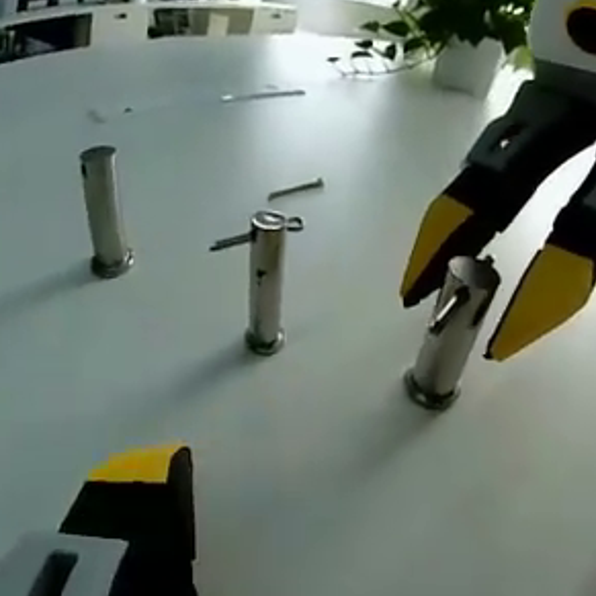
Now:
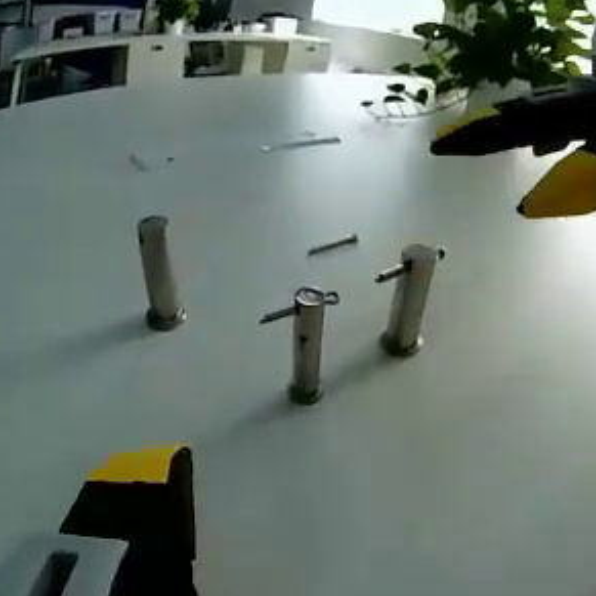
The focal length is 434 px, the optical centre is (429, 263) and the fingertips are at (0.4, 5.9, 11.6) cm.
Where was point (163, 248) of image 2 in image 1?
[109, 182]
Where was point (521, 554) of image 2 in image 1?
[513, 533]
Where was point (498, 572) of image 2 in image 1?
[490, 554]
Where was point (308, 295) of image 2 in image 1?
[266, 219]
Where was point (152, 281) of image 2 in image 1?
[97, 222]
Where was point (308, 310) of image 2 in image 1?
[266, 235]
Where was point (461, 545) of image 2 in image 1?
[448, 522]
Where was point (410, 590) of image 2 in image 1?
[393, 577]
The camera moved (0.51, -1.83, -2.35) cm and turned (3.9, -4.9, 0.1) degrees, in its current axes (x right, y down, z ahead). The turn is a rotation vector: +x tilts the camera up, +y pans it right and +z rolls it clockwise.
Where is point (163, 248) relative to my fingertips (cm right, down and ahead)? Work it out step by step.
Match in image 1: (109, 182)
Lens distortion: too large to triangulate
Depth by eye: about 20.1 cm
Right of the camera: about -14.3 cm
Down from the camera: about -0.8 cm
Offset = (right, down, depth) - fingertips = (-14.3, -0.8, 20.1) - (0.4, 5.9, 11.6) = (-14.7, -6.7, 8.5) cm
Between the fingers? no
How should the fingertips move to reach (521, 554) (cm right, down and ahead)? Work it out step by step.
Match in image 1: (513, 533)
Lens distortion: too large to triangulate
Depth by eye: about 15.5 cm
Right of the camera: about 4.0 cm
Down from the camera: about 12.6 cm
Offset = (right, down, depth) - fingertips = (4.0, 12.6, 15.5) - (0.4, 5.9, 11.6) = (3.6, 6.7, 3.9) cm
Between the fingers? no
